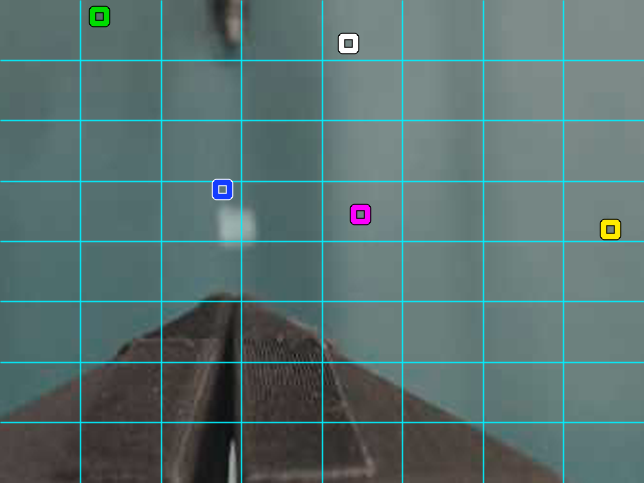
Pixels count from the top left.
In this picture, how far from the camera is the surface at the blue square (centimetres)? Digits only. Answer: 43
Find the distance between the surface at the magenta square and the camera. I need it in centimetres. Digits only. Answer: 43
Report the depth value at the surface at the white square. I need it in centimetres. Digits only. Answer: 47
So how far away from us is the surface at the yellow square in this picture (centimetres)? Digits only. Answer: 43
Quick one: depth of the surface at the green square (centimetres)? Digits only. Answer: 47
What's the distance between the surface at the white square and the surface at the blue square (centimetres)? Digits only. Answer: 8
